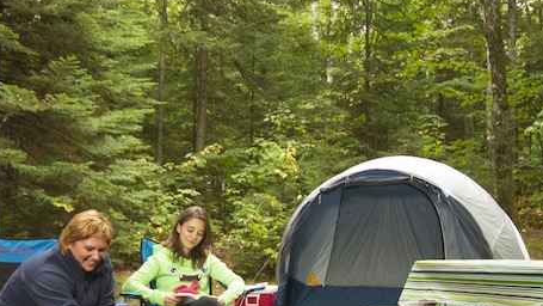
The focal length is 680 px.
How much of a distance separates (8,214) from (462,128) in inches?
485

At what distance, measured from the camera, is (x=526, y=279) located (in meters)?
3.38

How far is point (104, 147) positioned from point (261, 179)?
3278 millimetres

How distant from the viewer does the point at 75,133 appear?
770 centimetres

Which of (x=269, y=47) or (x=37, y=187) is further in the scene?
(x=269, y=47)

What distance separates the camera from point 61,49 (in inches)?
320

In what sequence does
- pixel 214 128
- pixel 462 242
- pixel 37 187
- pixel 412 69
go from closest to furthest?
1. pixel 462 242
2. pixel 37 187
3. pixel 412 69
4. pixel 214 128

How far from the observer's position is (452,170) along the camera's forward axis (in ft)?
21.6

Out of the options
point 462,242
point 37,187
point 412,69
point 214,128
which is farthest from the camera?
point 214,128

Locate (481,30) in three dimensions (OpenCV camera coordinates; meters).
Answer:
(4.30, -2.48, 14.16)

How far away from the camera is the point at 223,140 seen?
13.5 meters

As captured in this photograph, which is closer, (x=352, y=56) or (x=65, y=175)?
(x=65, y=175)

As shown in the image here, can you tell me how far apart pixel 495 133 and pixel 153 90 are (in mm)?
7605

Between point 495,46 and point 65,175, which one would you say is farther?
point 495,46

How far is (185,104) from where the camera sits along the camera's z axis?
1450 cm

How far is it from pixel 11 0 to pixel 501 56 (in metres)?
5.75

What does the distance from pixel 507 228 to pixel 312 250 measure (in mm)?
1878

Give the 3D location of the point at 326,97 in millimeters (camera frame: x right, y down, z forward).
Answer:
(892, -882, 11140)

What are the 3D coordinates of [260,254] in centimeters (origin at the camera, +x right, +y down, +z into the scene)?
(-15, 145, 968)

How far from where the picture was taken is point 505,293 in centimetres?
351

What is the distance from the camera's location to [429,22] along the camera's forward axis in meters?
12.4

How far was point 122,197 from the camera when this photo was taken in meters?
7.65

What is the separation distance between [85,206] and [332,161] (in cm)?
395
